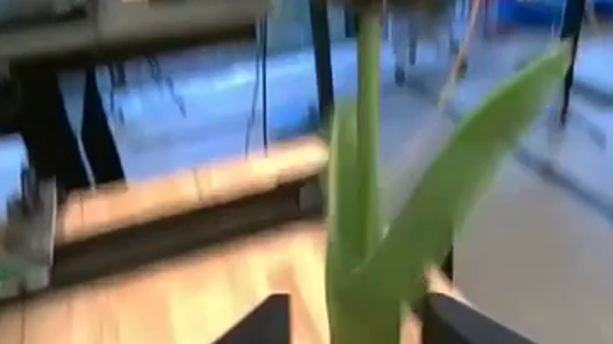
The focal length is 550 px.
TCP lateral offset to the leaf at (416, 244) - right by 0.4 inches
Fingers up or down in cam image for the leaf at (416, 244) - up
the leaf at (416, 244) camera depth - 4.2 inches
